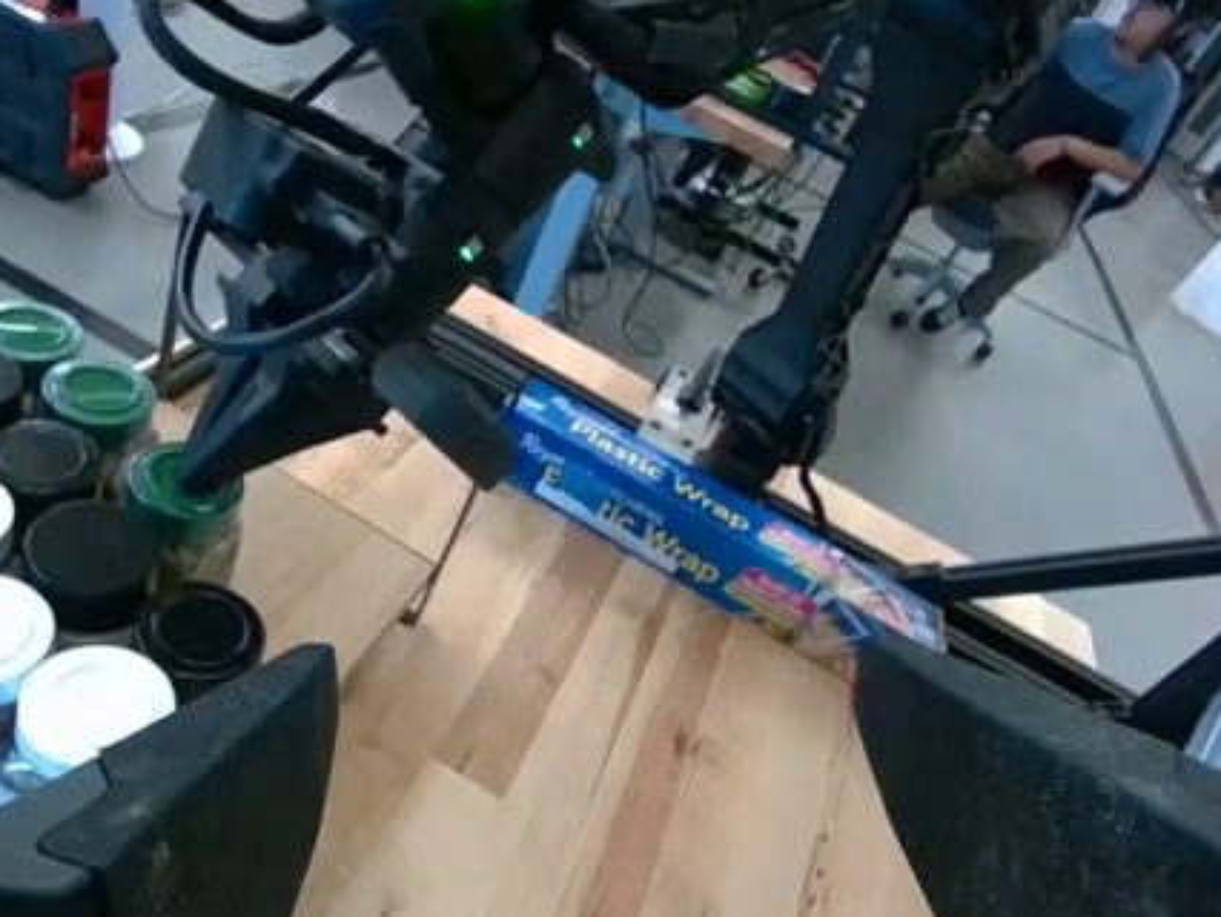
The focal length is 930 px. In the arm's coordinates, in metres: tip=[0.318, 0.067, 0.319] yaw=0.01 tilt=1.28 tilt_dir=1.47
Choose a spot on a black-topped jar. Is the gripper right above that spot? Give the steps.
Black-topped jar: pixel (41, 454)
Going straight down, the gripper lands: below the picture
Gap right in the picture ≈ -0.136 m
Gap up in the picture ≈ 0.215 m
Picture right, in the arm's axes = (cos(yaw), sin(yaw)) = (cos(0.01), sin(0.01)) = (1.000, 0.010)
Picture up, in the arm's axes = (-sin(yaw), cos(yaw)) = (-0.010, 1.000)
Move = gap right × picture right + gap up × picture up = -0.136 × (1.000, 0.010) + 0.215 × (-0.010, 1.000) = (-0.138, 0.214) m
Target = tip + move = (0.318, 0.067) + (-0.138, 0.214) = (0.180, 0.281) m
Distance to move = √((-0.138)² + 0.214²) = 0.255 m
Lined up (within 0.02 m)? 0.255 ≥ 0.02, so no
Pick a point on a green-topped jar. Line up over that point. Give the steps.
Green-topped jar: pixel (193, 522)
Going straight down, the gripper lands: below the picture
Gap right in the picture ≈ -0.075 m
Gap up in the picture ≈ 0.203 m
Picture right, in the arm's axes = (cos(yaw), sin(yaw)) = (cos(0.01), sin(0.01)) = (1.000, 0.010)
Picture up, in the arm's axes = (-sin(yaw), cos(yaw)) = (-0.010, 1.000)
Move = gap right × picture right + gap up × picture up = -0.075 × (1.000, 0.010) + 0.203 × (-0.010, 1.000) = (-0.077, 0.202) m
Target = tip + move = (0.318, 0.067) + (-0.077, 0.202) = (0.241, 0.269) m
Distance to move = √((-0.077)² + 0.202²) = 0.216 m
Lined up to begin with (within 0.02 m)? 0.216 ≥ 0.02, so no
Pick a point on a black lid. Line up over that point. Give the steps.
Black lid: pixel (90, 548)
Going straight down, the gripper lands: below the picture
Gap right in the picture ≈ -0.102 m
Gap up in the picture ≈ 0.172 m
Picture right, in the arm's axes = (cos(yaw), sin(yaw)) = (cos(0.01), sin(0.01)) = (1.000, 0.010)
Picture up, in the arm's axes = (-sin(yaw), cos(yaw)) = (-0.010, 1.000)
Move = gap right × picture right + gap up × picture up = -0.102 × (1.000, 0.010) + 0.172 × (-0.010, 1.000) = (-0.104, 0.171) m
Target = tip + move = (0.318, 0.067) + (-0.104, 0.171) = (0.214, 0.238) m
Distance to move = √((-0.104)² + 0.171²) = 0.200 m
Lined up to begin with (within 0.02 m)? 0.200 ≥ 0.02, so no
